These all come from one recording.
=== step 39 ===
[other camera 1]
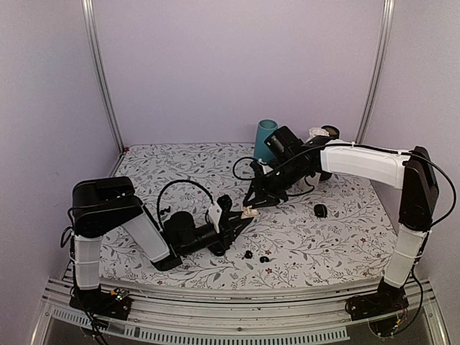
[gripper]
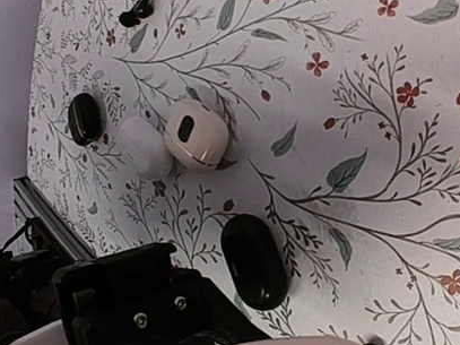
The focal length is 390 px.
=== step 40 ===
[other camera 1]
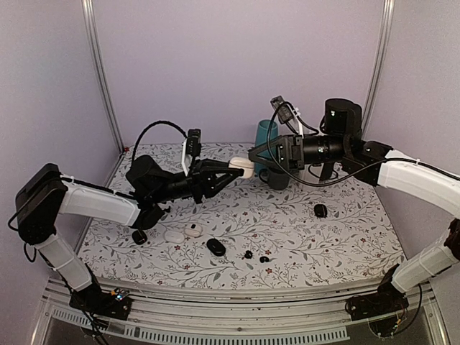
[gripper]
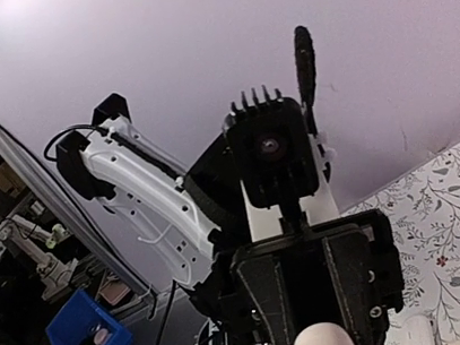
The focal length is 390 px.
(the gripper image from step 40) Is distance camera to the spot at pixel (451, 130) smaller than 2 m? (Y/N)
Y

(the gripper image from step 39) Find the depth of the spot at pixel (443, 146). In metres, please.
0.176 m.

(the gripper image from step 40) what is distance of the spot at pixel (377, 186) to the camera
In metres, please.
The spot at pixel (377, 186) sits about 0.778 m away.

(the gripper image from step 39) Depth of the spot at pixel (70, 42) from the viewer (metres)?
Around 0.430 m.

